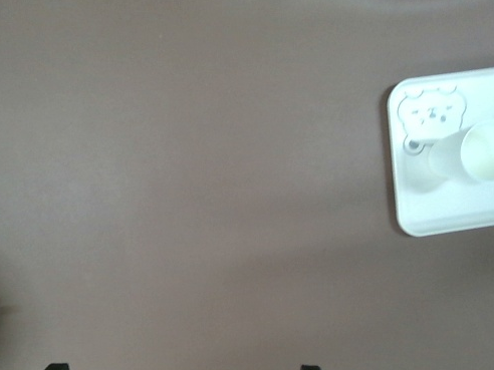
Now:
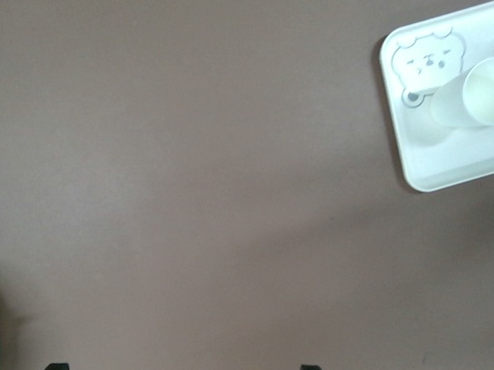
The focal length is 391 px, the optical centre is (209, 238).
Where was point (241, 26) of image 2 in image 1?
[261, 54]
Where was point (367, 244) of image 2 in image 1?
[354, 278]
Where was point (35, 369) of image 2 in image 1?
[11, 361]
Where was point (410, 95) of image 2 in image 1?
[411, 143]
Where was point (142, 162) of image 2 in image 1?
[148, 170]
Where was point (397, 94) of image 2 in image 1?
[399, 140]
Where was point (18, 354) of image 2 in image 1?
out of view
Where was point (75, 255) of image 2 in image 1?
[69, 252]
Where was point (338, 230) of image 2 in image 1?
[328, 261]
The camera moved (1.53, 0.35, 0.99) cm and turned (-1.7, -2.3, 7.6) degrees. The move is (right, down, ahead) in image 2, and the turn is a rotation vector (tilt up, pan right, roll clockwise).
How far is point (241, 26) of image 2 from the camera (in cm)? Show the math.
Match in image 1: (261, 54)
Lens distortion: small
Corrected for the turn = (261, 54) rotated by (1.7, 2.3, -7.6) degrees = (252, 32)
Parallax in x = 252 - 241 = 11 px
Pixels from centre = 252 - 209 = 43 px
Depth = (focal length · move right - pixels from centre · move ahead) / parallax = (391 · 1.53 - 43 · 0.99) / 11 = (598.23 - 42.57) / 11 = 555.66 / 11 = 50.5 cm
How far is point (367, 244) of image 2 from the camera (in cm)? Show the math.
Match in image 1: (354, 278)
Lens distortion: small
Corrected for the turn = (354, 278) rotated by (1.7, 2.3, -7.6) degrees = (375, 246)
Parallax in x = 375 - 367 = 8 px, too small to triangulate
Estimated depth ≈ 55.2 cm
